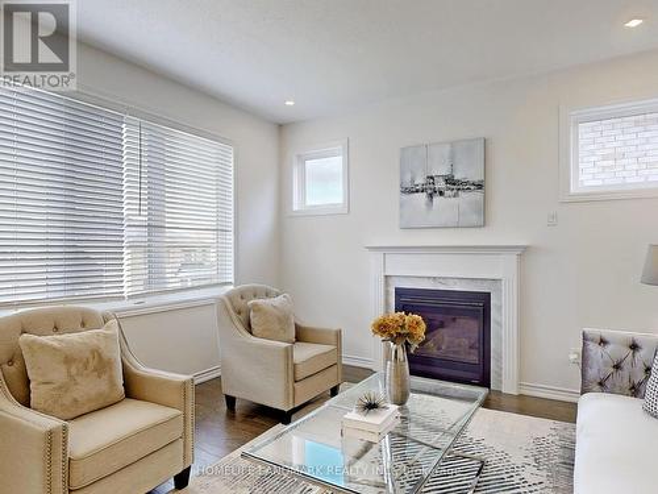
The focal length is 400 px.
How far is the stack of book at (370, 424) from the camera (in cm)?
188.2
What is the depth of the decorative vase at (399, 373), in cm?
223.6
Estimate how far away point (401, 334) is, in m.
2.221
